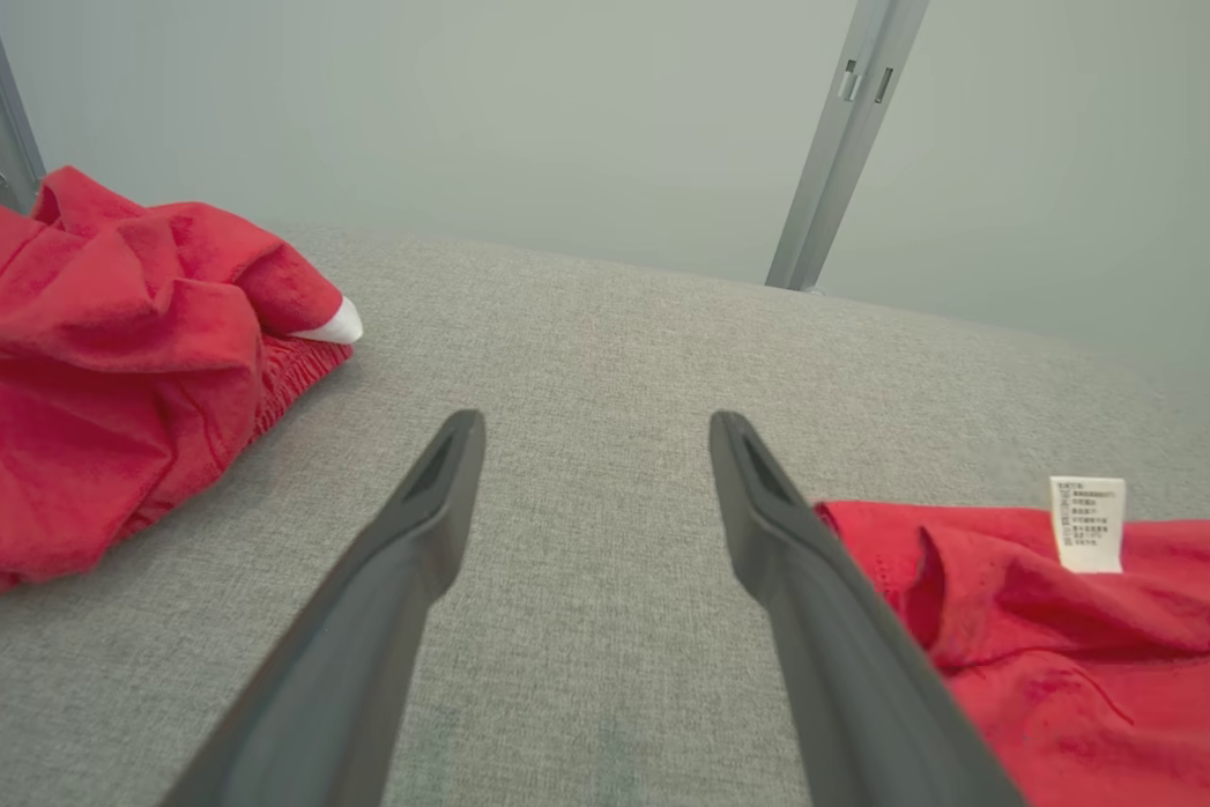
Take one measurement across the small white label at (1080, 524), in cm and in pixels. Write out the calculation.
True size ≈ 2.3 cm
Edge pixels: (1053, 524), (1122, 524)
Size in pixels = 1122 − 1053 = 69 px
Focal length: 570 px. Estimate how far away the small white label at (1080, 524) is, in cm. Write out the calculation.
Distance = focal length × true size ÷ size in pixels = 570 × 2.3 ÷ 69 = 19.0 cm
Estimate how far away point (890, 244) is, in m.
0.71
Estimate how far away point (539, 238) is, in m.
0.73
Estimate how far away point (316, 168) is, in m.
0.70
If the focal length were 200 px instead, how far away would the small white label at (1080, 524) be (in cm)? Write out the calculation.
Distance = focal length × true size ÷ size in pixels = 200 × 2.3 ÷ 69 = 6.7 cm
